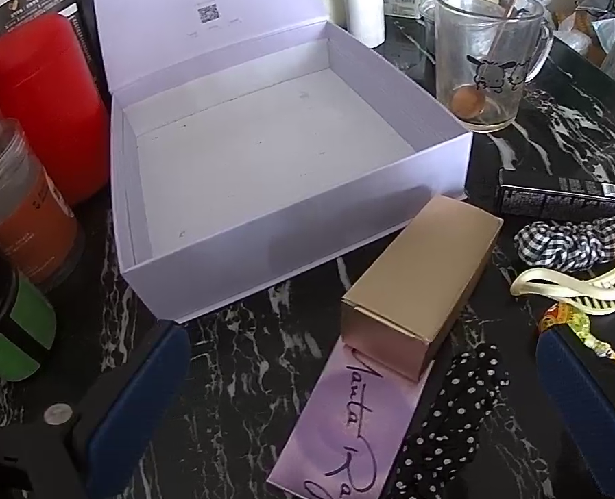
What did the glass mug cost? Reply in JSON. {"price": null, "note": "can't tell from the photo"}
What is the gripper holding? The gripper isn't holding anything.
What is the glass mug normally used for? Drinking beverages
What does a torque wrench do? It tightens a bolt or nut to a set torque.
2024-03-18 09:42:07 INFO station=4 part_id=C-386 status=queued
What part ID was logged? The logged part ID is C-386.
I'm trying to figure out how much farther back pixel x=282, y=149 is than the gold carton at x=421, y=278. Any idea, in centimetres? 14.0 cm
